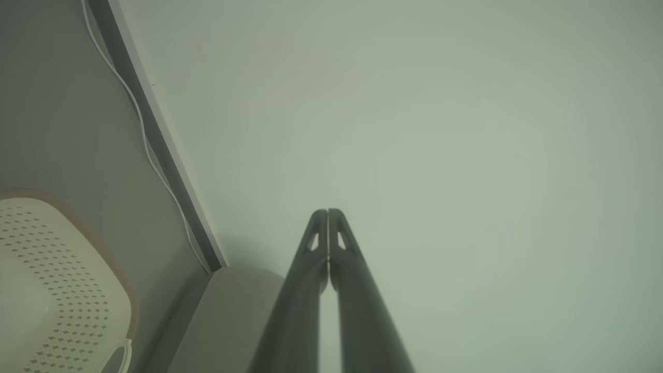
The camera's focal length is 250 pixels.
sensor-to-spot at (x=478, y=185) distance - 684mm
the spot at (x=509, y=46) / the spot at (x=557, y=355) distance - 1389mm
sensor-to-spot at (x=216, y=264) distance - 896mm
the spot at (x=478, y=185) distance from the spot at (x=604, y=275) - 632mm
depth reading for the spot at (x=372, y=14) - 494mm
closer to viewer the spot at (x=604, y=275) vs the spot at (x=509, y=46) - the spot at (x=509, y=46)
the spot at (x=130, y=52) z distance from camera - 533mm
